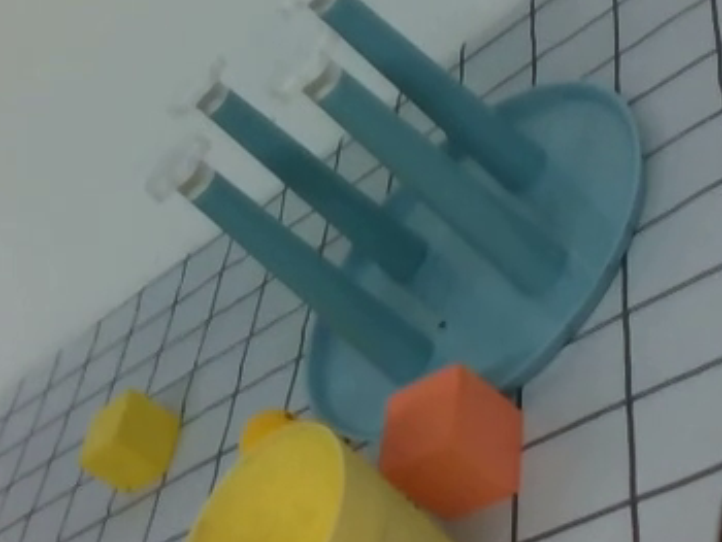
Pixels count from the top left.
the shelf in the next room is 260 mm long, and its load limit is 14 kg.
Depth to the stand seen at (570, 182), please. Measure in mm.
Answer:
I'd estimate 460mm.
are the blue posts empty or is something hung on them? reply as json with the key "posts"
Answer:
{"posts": "empty"}
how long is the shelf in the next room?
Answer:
260 mm
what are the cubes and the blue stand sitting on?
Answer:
they're sitting on a white surface with a dark grid pattern.
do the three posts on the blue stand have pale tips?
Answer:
there are actually four posts on the blue stand, and they do have pale tips.
